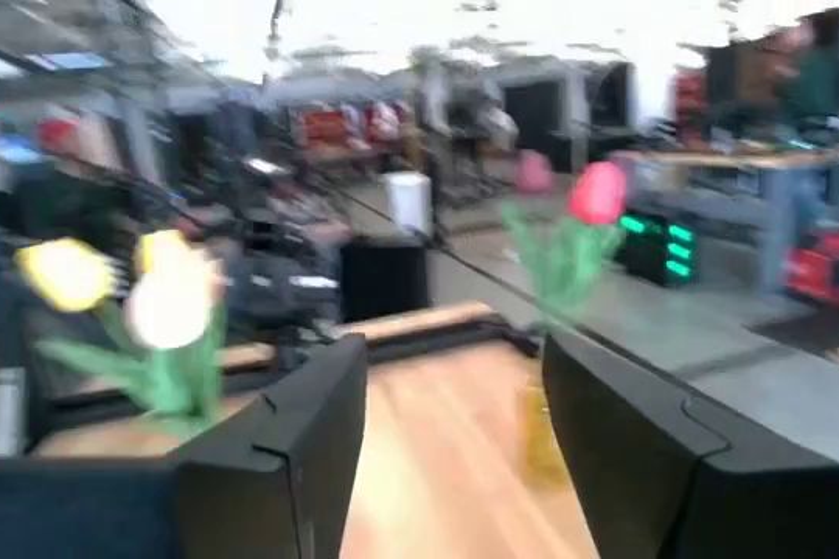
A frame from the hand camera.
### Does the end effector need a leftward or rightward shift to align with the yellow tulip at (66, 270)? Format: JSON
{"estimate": "left"}

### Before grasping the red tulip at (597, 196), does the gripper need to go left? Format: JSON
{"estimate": false}

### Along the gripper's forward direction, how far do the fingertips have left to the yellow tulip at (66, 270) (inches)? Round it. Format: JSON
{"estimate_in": 8}

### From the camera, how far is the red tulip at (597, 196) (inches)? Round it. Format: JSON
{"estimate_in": 15}

